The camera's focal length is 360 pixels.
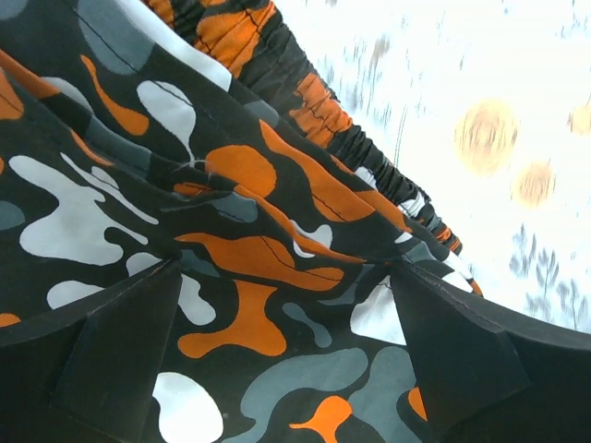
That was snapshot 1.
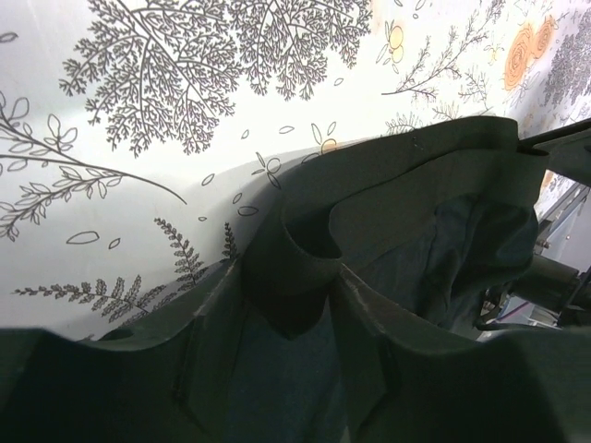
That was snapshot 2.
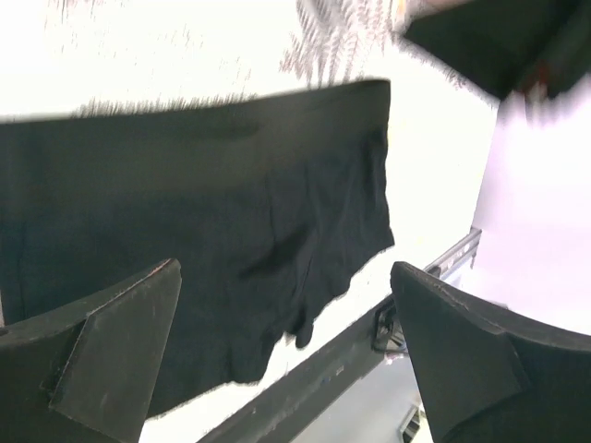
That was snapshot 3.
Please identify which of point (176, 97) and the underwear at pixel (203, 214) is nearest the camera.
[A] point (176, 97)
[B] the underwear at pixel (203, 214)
[A] point (176, 97)
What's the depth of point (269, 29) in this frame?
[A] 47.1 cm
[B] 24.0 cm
[B] 24.0 cm
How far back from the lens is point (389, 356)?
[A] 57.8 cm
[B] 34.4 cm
[A] 57.8 cm
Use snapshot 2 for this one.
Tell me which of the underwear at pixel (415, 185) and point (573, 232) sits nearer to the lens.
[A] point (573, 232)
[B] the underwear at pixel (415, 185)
[B] the underwear at pixel (415, 185)
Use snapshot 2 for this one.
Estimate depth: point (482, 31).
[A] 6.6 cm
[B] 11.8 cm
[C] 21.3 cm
[C] 21.3 cm
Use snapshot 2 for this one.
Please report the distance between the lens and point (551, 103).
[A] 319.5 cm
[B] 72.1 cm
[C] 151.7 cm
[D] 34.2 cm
[D] 34.2 cm
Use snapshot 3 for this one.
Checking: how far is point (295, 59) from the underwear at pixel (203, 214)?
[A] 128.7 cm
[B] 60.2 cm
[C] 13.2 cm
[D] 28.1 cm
[C] 13.2 cm
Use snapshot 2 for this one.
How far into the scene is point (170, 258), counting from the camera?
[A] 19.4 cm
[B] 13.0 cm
[B] 13.0 cm
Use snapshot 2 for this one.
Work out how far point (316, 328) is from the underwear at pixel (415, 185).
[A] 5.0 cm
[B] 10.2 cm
[B] 10.2 cm
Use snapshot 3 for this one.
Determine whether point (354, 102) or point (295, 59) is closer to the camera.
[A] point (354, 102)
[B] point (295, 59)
[B] point (295, 59)
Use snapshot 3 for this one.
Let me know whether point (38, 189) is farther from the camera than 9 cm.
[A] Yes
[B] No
[A] Yes
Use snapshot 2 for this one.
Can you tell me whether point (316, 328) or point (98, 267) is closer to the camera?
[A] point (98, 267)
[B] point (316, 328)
[A] point (98, 267)
